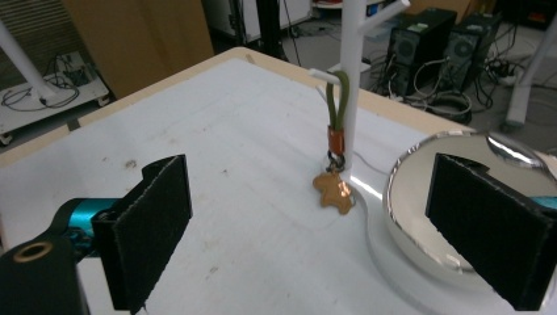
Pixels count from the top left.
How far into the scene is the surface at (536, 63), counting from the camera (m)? 1.344 m.
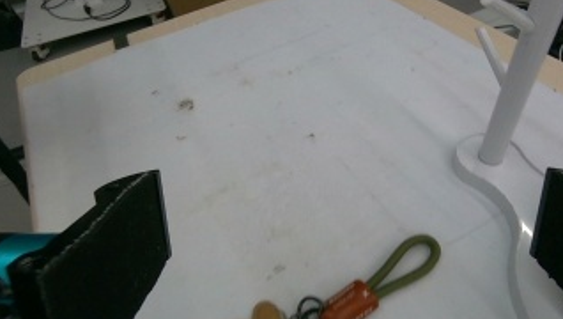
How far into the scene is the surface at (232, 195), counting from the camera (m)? 0.346 m.
